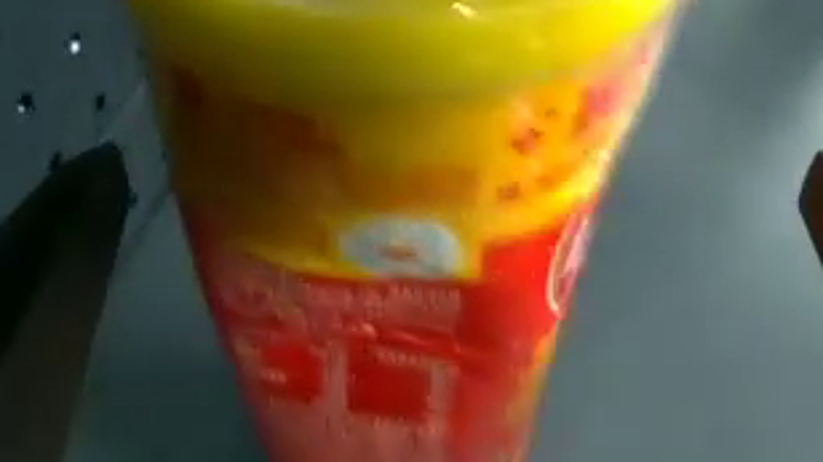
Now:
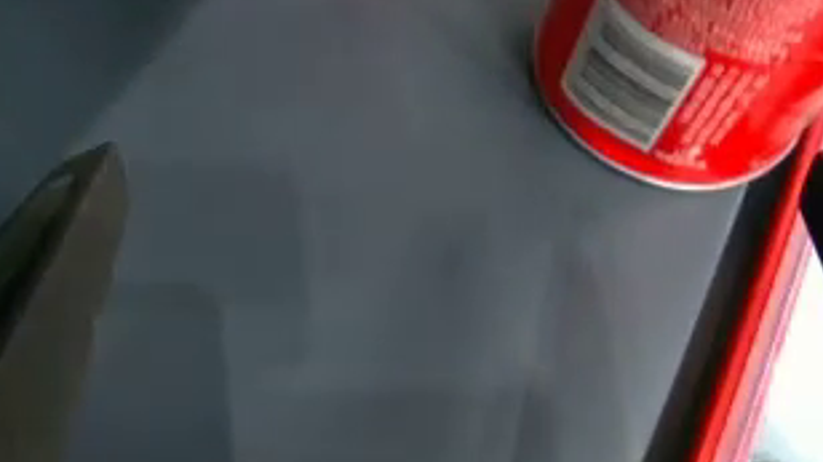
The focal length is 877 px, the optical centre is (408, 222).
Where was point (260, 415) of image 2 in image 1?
out of view
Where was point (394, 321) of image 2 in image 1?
out of view
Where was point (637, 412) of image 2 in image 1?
out of view
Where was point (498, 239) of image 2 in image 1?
out of view
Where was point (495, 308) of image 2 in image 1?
out of view
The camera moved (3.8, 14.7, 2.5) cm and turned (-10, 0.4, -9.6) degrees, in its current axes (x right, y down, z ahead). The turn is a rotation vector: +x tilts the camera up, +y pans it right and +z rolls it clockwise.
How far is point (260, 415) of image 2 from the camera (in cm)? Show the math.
Same point in image 1: out of view, so can't triangulate
Estimated depth: about 16.6 cm
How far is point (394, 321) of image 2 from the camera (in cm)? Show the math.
Same point in image 1: out of view, so can't triangulate
Estimated depth: about 17.6 cm
